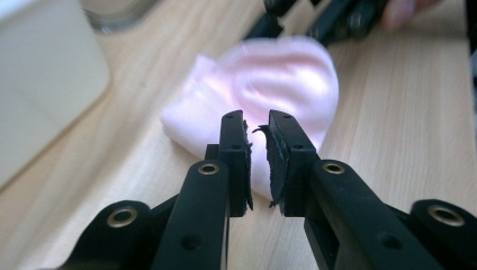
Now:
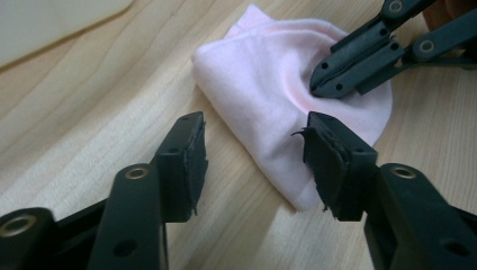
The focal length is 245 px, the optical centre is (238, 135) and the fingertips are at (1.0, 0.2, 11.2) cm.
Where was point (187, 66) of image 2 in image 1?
[158, 127]
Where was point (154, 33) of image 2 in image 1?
[129, 106]
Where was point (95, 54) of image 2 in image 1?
[88, 138]
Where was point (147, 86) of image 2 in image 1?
[131, 153]
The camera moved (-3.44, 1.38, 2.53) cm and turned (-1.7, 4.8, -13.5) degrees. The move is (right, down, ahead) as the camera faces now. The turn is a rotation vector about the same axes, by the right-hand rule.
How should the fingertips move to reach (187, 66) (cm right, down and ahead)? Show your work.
In image 1: (158, 127)
Lens distortion: small
With the camera's turn undone = (158, 127) rotated by (1.7, -4.8, 13.5) degrees = (140, 98)
Parallax in x = 140 - 187 = -47 px
Pixels from centre = 140 - 238 = -98 px
Depth = (focal length · move right - pixels from centre · move ahead) / parallax = (245 · (-3.44) - (-98) · 2.53) / (-47) = (-842.8 - (-247.94)) / (-47) = -594.86 / (-47) = 12.7 cm
Right of the camera = (x - centre x) · depth / focal length = (187 - 238) · 12.7 / 245 = -2.6 cm
Down from the camera = (y - centre y) · depth / focal length = (66 - 135) · 12.7 / 245 = -3.6 cm
Offset = (right, down, depth) - fingertips = (-2.6, -3.6, 12.7) - (1.0, 0.2, 11.2) = (-3.6, -3.8, 1.5) cm
Between the fingers? no
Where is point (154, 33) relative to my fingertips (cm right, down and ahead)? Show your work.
In image 1: (129, 106)
Lens distortion: small
With the camera's turn undone = (129, 106) rotated by (1.7, -4.8, 13.5) degrees = (114, 69)
Parallax in x = 114 - 154 = -40 px
Pixels from centre = 114 - 238 = -124 px
Depth = (focal length · move right - pixels from centre · move ahead) / parallax = (245 · (-3.44) - (-124) · 2.53) / (-40) = (-842.8 - (-313.72)) / (-40) = -529.08 / (-40) = 13.2 cm
Right of the camera = (x - centre x) · depth / focal length = (154 - 238) · 13.2 / 245 = -4.5 cm
Down from the camera = (y - centre y) · depth / focal length = (33 - 135) · 13.2 / 245 = -5.5 cm
Offset = (right, down, depth) - fingertips = (-4.5, -5.5, 13.2) - (1.0, 0.2, 11.2) = (-5.5, -5.7, 2.0) cm
Between the fingers? no
